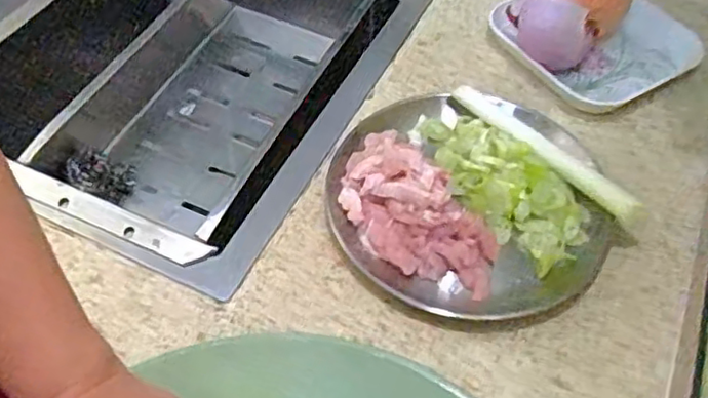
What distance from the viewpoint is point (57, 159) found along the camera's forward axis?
0.521 meters

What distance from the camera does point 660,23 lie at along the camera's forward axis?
1.884 ft

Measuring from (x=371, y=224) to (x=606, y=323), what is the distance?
0.540ft

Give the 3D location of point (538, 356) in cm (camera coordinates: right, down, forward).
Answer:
(11.4, 9.8, 41.2)

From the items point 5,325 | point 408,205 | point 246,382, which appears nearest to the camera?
point 5,325

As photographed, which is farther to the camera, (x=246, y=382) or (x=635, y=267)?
(x=635, y=267)

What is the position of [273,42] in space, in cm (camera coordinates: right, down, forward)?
(-8.1, -15.8, 67.0)

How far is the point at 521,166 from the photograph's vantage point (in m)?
0.466

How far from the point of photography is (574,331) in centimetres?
42.1

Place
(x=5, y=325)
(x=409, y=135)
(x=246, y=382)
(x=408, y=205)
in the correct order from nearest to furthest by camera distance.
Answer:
(x=5, y=325) → (x=246, y=382) → (x=408, y=205) → (x=409, y=135)

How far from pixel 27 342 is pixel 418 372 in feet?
0.709

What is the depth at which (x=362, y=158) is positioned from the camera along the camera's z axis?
1.561 ft

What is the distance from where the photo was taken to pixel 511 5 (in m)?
0.564

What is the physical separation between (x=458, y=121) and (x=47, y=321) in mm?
318

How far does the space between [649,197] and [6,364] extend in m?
0.428

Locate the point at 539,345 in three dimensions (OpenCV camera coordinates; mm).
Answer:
(116, 92, 416)

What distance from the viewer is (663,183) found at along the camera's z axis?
49.6 centimetres

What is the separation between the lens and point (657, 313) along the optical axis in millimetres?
431

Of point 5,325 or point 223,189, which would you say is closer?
point 5,325

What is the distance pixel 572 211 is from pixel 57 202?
35.7 cm

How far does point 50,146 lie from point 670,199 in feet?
1.550

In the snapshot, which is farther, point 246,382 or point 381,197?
point 381,197

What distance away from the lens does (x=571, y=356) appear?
41.2 centimetres
